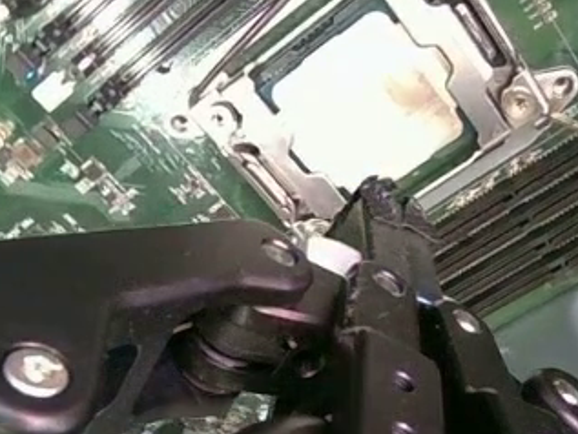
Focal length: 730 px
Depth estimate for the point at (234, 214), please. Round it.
Approximately 0.23 m.
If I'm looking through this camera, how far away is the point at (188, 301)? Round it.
Approximately 0.10 m.
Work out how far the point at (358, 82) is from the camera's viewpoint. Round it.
Approximately 0.20 m.
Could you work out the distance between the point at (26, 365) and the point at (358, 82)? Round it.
Approximately 0.14 m.
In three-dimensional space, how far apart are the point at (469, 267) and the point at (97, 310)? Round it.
Approximately 0.17 m.
